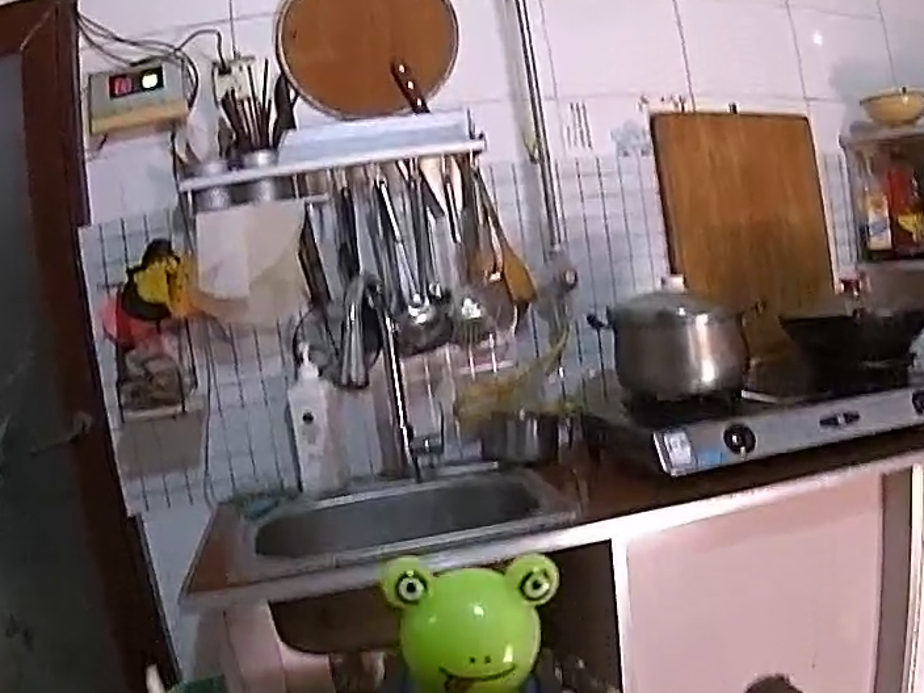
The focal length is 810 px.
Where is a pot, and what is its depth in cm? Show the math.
Position in the image: (675, 339)
Opposite edges: (618, 375), (741, 315)
Span in pixels = sqrt((741 - 618)^2 + (375 - 315)^2) = 137 px
True span ≈ 23.8 cm
Distance = focal length * true span / span in pixels = 810 * 23.8 / 137 = 140.7 cm
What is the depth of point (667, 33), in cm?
160.3
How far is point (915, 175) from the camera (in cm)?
166.1
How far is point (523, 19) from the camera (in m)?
1.510
